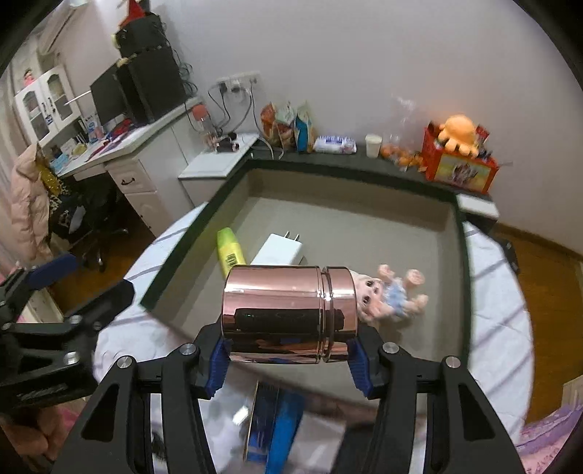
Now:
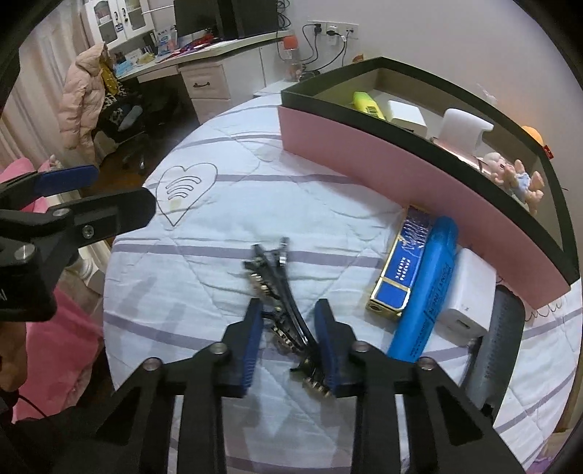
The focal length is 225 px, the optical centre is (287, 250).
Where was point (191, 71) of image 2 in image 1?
[115, 169]
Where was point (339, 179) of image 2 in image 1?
hidden
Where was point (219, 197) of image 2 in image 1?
hidden
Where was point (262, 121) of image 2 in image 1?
hidden
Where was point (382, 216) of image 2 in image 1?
[242, 391]
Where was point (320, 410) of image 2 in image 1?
out of view
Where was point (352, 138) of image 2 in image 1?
hidden
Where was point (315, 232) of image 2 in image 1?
hidden
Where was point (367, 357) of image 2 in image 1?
on the gripper
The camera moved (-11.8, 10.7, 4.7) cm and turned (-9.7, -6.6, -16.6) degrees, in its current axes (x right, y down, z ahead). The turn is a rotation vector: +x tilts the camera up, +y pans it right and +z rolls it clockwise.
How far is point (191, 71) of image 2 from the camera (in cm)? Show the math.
Same point in image 1: (115, 169)
Lens distortion: too large to triangulate
Depth by eye ≈ 72.2 cm
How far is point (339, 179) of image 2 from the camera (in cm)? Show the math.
Same point in image 1: hidden, so can't triangulate
Depth by eye ≈ 16.8 cm
